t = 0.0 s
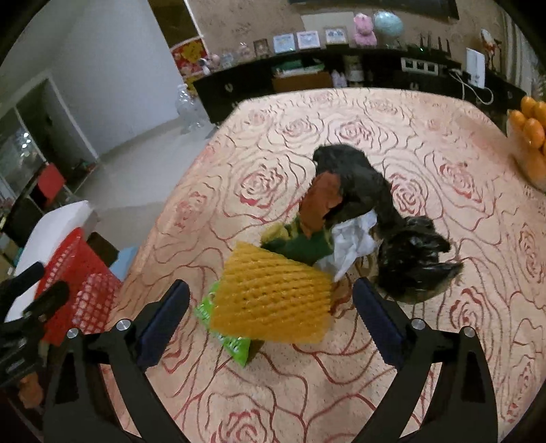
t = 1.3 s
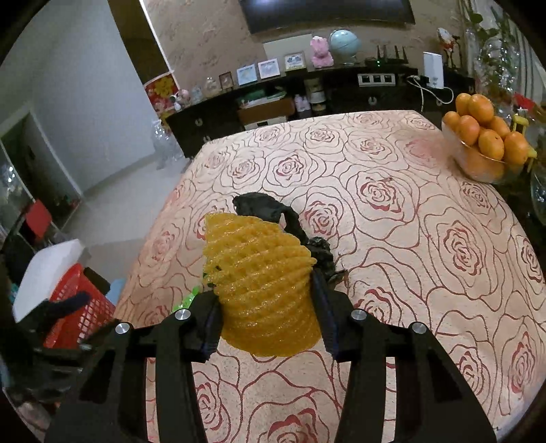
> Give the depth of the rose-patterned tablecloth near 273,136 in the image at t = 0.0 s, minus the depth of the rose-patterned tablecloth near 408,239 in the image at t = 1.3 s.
11.5 cm
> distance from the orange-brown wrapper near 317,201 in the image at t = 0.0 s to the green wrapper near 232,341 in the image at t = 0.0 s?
11.0 cm
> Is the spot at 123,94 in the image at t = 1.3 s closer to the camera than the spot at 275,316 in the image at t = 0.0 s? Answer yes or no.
no
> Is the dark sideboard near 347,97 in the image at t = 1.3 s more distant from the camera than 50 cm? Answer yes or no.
yes
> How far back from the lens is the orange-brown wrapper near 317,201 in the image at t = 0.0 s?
12.8 cm
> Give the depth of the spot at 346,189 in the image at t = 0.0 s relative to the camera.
11.8 cm
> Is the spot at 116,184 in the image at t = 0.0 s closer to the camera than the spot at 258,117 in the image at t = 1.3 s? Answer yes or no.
no
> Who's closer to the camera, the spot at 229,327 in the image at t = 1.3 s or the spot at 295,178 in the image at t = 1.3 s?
the spot at 229,327 in the image at t = 1.3 s
